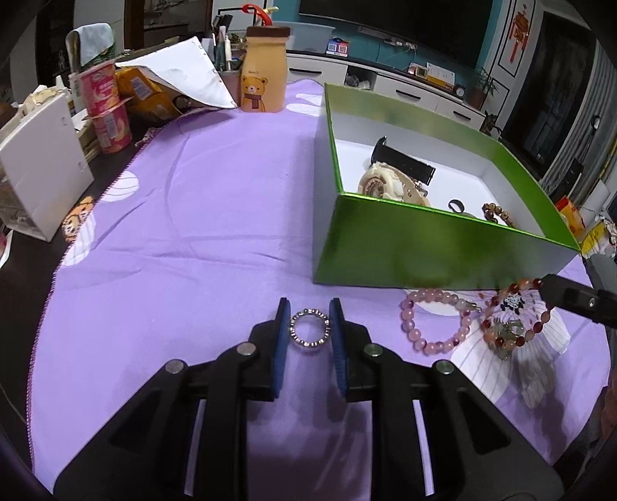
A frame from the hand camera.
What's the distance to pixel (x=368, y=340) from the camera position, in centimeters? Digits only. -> 8.8
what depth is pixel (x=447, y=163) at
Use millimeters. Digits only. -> 287
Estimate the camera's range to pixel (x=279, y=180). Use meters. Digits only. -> 0.210
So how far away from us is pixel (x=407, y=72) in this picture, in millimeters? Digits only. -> 1511
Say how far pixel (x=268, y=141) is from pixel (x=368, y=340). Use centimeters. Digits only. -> 24.1
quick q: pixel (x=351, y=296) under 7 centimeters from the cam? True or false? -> false
